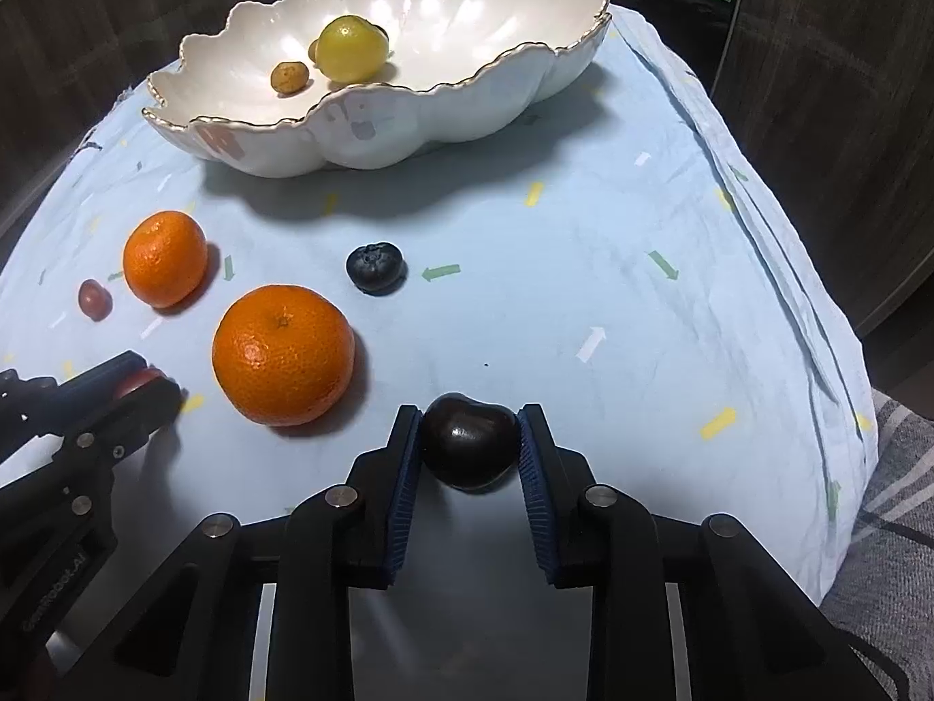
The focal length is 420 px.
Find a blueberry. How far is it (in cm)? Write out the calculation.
Location: (374, 266)
Opposite edges: (348, 275), (403, 260)
Size in pixels = √((403 − 348)² + (275 − 260)²) = 57 px
Actual size ≈ 2.2 cm
Distance from the camera = focal length × actual size / size in pixels = 420 × 2.2 / 57 = 16.2 cm
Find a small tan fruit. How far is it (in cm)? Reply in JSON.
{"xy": [291, 75], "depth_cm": 23.5}
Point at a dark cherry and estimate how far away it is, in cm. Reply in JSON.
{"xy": [468, 438], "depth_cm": 10.6}
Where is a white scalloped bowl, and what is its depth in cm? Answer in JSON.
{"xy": [491, 39], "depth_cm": 26.1}
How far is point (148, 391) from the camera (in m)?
0.12
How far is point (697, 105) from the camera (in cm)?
22.2
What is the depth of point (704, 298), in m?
0.14
